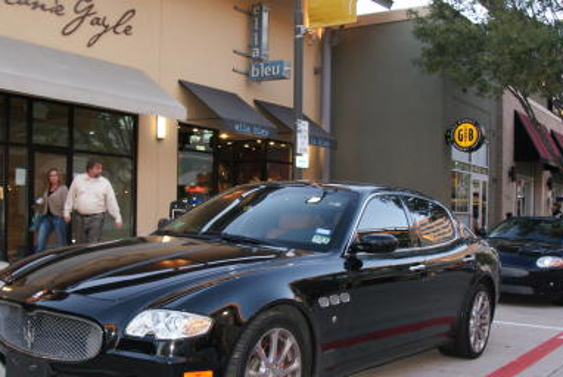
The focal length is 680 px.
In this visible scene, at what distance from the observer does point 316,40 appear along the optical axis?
68.3 ft

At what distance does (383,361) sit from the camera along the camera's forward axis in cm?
502

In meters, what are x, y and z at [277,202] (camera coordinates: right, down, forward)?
(-0.03, 0.11, 5.30)

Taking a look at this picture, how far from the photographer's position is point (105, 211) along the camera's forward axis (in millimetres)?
10301

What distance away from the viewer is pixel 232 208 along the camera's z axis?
542cm

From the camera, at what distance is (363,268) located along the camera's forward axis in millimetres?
4804

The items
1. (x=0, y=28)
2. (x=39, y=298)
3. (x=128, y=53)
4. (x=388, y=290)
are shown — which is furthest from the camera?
(x=128, y=53)

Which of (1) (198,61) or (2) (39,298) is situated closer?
(2) (39,298)

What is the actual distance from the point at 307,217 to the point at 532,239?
741 cm

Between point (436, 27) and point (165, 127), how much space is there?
7469 millimetres

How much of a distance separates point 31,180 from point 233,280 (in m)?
9.67

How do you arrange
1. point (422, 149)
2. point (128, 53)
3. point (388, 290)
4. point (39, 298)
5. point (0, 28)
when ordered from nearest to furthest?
point (39, 298) < point (388, 290) < point (0, 28) < point (128, 53) < point (422, 149)

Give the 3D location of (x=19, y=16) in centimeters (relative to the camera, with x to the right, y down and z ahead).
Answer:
(-460, -301, 1209)

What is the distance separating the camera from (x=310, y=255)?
451 cm

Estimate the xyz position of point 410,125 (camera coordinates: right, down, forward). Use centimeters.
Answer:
(379, -183, 2053)

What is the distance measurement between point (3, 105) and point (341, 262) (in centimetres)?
939

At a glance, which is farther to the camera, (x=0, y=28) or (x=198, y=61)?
(x=198, y=61)

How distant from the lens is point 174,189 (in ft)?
50.5

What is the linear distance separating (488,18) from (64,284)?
15.1 metres

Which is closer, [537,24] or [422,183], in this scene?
[537,24]

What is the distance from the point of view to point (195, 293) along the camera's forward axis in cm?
363

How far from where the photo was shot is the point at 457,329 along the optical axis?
616cm

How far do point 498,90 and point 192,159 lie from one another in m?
7.48
